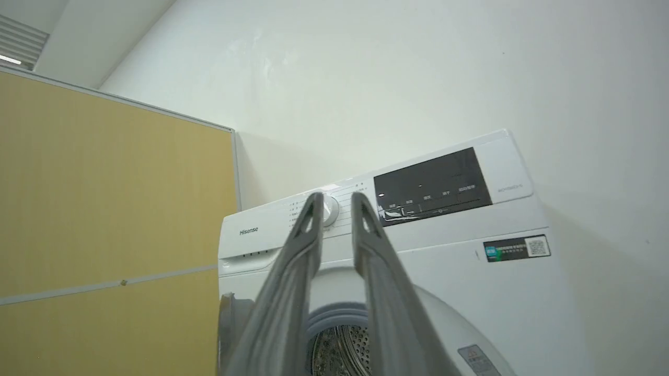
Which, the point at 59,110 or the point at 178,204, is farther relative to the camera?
the point at 178,204

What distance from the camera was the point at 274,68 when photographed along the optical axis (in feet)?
4.050

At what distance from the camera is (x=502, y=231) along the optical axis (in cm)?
31.4

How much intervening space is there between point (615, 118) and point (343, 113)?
0.793 m

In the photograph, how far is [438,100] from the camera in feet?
2.759

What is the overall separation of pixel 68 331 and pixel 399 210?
3.290 feet

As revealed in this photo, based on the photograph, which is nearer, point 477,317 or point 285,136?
point 477,317

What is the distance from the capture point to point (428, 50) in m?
0.871

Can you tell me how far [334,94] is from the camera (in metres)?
1.056

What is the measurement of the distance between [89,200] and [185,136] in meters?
0.442

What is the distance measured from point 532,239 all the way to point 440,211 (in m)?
0.108

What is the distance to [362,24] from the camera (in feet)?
3.324

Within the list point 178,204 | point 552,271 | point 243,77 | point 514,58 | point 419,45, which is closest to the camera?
point 552,271

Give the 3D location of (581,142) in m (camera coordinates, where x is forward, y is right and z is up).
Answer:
(0.630, 0.638, 0.114)

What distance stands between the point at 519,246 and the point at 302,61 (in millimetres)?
1119

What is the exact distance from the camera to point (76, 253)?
754 millimetres

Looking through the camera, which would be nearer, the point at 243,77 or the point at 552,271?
the point at 552,271

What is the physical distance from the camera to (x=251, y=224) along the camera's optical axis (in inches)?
22.52

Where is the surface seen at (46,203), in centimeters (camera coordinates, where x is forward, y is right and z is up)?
(71.8, -84.3, -5.0)

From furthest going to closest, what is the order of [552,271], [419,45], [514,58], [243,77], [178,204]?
1. [243,77]
2. [178,204]
3. [419,45]
4. [514,58]
5. [552,271]

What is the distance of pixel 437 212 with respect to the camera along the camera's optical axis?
1.185 feet

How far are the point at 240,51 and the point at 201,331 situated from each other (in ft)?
4.454

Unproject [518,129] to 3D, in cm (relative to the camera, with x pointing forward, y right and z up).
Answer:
(70.7, 52.2, 16.1)
